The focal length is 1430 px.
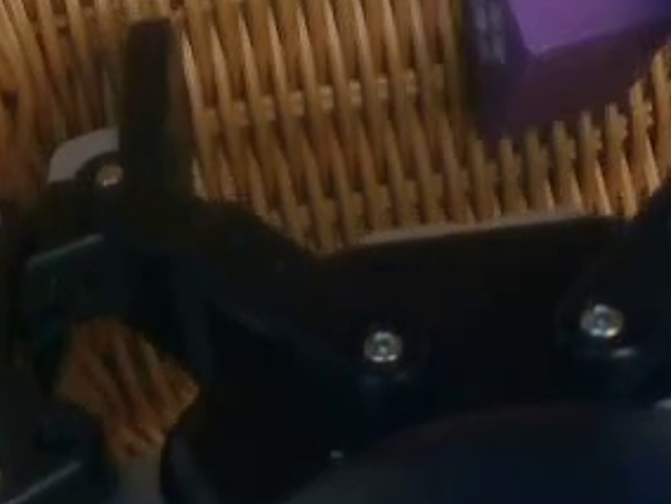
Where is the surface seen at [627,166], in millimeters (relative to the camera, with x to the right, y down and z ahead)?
(59, -18, 300)

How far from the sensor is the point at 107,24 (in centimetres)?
26.0

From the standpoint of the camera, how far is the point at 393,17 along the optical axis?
272mm

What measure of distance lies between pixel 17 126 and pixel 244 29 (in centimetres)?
4.6

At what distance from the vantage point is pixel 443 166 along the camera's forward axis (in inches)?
11.40

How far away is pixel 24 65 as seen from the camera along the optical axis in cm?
25.9

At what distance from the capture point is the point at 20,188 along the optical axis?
0.258 meters

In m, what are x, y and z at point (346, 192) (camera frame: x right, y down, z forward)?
(0.002, -0.012, 0.287)

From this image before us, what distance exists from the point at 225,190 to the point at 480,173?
52 millimetres

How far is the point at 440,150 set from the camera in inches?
11.34

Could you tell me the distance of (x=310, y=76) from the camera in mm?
273

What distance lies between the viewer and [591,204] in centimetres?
30.1

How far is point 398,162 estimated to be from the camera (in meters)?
0.286

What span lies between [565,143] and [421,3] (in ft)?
0.144

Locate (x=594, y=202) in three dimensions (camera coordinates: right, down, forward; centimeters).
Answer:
(5.3, -1.0, 30.1)
